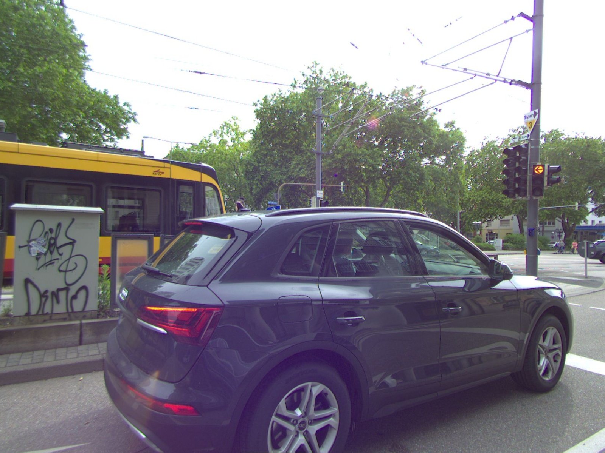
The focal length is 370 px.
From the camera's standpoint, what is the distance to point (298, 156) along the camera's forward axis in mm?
43677

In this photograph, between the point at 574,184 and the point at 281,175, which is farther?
the point at 574,184

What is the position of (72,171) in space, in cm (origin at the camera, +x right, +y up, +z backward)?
(-572, 131, -899)

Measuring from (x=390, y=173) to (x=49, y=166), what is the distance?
33244mm

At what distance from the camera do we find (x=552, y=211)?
7056cm

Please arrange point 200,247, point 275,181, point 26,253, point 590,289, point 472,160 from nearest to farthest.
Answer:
point 200,247 → point 26,253 → point 590,289 → point 275,181 → point 472,160

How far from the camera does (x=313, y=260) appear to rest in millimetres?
2297

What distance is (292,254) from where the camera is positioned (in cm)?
257

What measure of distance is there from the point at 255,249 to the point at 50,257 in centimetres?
306

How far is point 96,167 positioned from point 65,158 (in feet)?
2.23

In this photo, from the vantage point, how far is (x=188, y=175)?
1068cm

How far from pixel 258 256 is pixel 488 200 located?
83718 millimetres

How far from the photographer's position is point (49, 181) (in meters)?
8.74

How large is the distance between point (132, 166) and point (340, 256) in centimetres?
789

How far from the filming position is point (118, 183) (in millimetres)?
9585

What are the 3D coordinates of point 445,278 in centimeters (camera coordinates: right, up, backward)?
(114, -41, -305)

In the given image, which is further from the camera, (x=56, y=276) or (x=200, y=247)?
(x=56, y=276)

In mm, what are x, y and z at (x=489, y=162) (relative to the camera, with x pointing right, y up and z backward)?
(36997, 12281, -75735)

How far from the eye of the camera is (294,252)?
2.51m

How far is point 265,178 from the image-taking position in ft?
177

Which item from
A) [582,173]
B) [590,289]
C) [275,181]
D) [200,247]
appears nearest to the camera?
[200,247]

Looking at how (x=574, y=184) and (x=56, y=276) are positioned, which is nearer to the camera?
(x=56, y=276)

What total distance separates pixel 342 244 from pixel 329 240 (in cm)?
123
